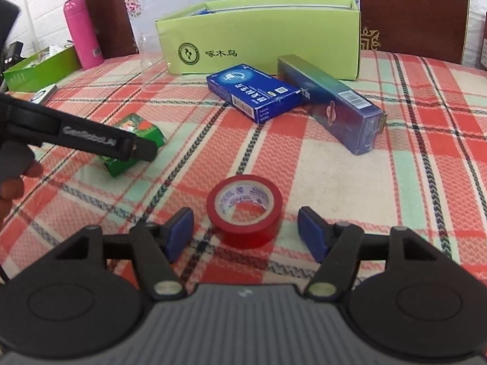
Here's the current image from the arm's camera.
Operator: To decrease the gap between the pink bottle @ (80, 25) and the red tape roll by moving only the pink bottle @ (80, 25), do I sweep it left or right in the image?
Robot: Right.
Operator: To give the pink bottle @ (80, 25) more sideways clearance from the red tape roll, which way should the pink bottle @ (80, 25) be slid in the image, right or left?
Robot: Left.
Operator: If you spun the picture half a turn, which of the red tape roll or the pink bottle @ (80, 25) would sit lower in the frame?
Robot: The pink bottle.
